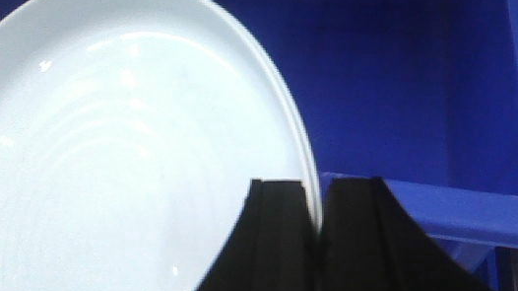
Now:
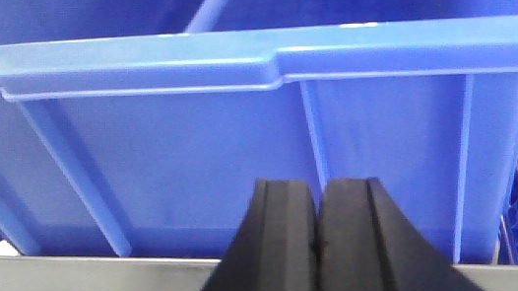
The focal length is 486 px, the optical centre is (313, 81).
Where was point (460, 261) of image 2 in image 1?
out of view
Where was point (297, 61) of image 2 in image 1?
hidden
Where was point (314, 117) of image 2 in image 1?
hidden
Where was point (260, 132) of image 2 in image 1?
hidden
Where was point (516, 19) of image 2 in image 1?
[516, 202]
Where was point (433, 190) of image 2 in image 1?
hidden
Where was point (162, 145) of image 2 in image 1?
hidden
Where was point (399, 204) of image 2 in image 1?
hidden
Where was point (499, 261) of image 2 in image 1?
out of view
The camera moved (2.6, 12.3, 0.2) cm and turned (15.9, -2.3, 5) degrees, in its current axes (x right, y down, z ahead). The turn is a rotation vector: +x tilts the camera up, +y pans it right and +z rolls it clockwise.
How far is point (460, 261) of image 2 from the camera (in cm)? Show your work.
Same point in image 1: out of view, so can't triangulate
Depth by eye ≈ 27.5 cm
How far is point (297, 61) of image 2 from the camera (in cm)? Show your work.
Same point in image 1: hidden, so can't triangulate
Depth by eye ≈ 19.2 cm
